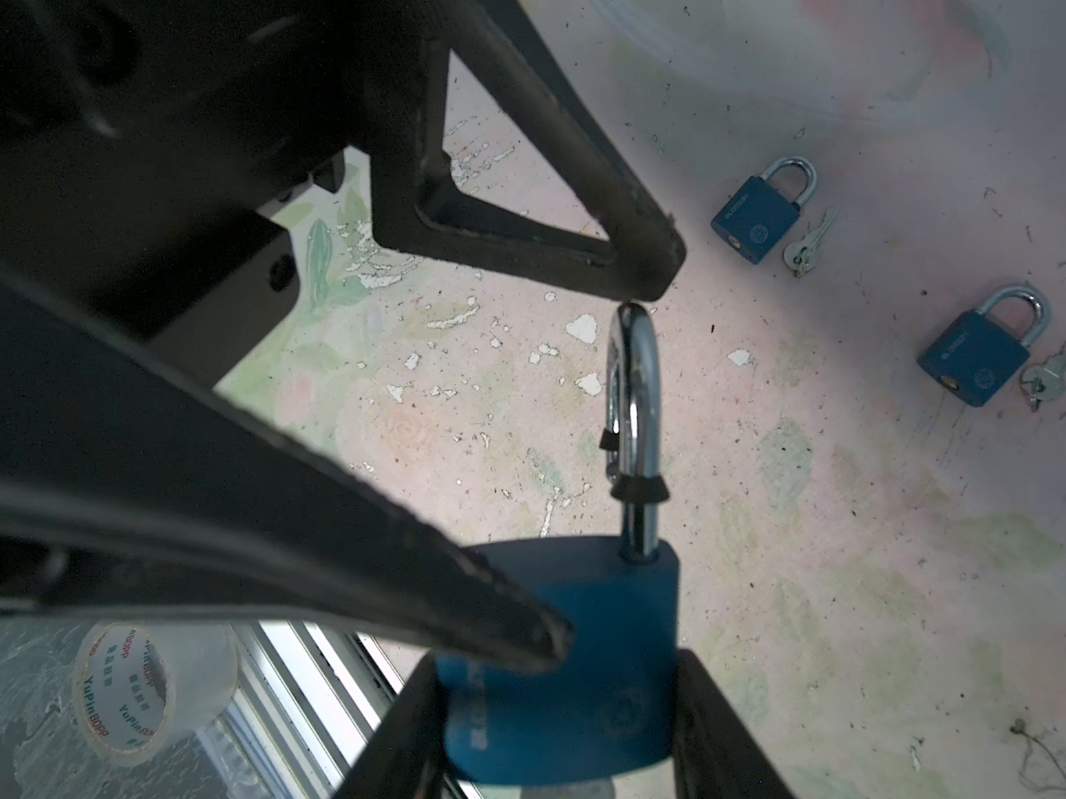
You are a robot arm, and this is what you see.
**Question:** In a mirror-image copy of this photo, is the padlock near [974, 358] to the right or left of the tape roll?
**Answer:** left

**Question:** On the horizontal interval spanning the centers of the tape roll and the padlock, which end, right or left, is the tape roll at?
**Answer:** left

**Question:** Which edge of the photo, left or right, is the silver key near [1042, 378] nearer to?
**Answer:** right

